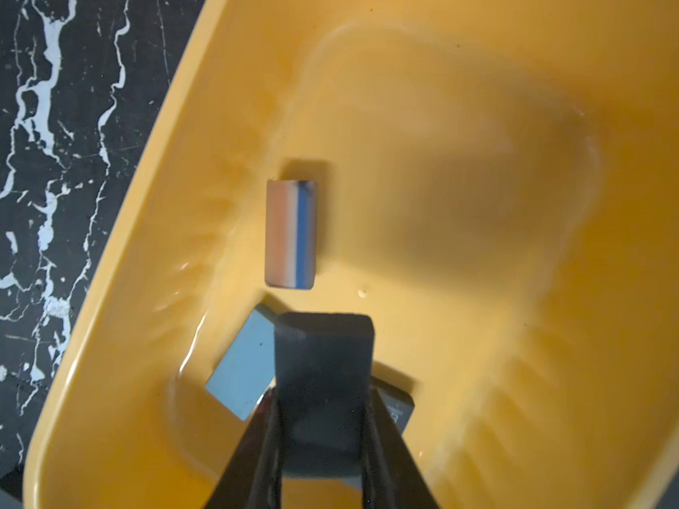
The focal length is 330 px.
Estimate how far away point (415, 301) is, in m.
0.153
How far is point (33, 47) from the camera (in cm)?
16.7
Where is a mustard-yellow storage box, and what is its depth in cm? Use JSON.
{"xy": [633, 275], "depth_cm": 11.6}
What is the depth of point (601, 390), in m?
0.110
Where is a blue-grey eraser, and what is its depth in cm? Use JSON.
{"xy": [240, 373], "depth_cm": 15.3}
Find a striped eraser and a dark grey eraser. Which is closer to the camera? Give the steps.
Striped eraser: at (292, 233), depth ≈ 14.2 cm
Dark grey eraser: at (322, 357), depth ≈ 7.6 cm
Compare the depths: 7.6 < 14.2
Answer: dark grey eraser
